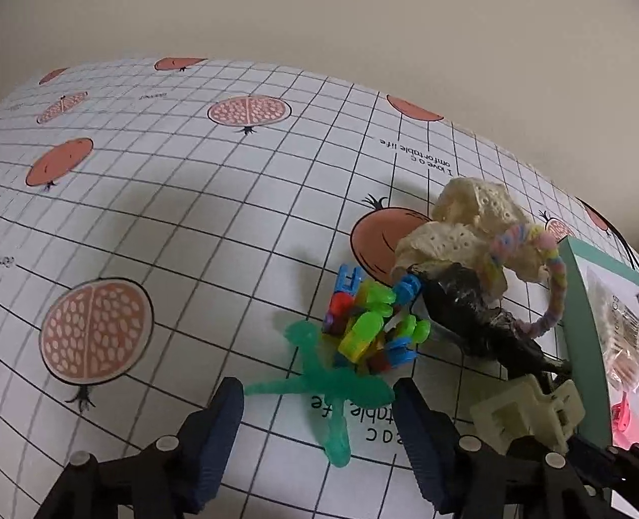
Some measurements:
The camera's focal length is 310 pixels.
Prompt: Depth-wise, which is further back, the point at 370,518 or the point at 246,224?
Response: the point at 246,224

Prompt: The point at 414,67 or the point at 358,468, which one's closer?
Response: the point at 358,468

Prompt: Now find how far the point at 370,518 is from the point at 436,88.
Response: 42.2 cm

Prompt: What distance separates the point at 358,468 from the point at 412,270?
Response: 8.9 cm

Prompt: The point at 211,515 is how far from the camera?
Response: 8.9 cm

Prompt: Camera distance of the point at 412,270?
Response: 12.6 cm

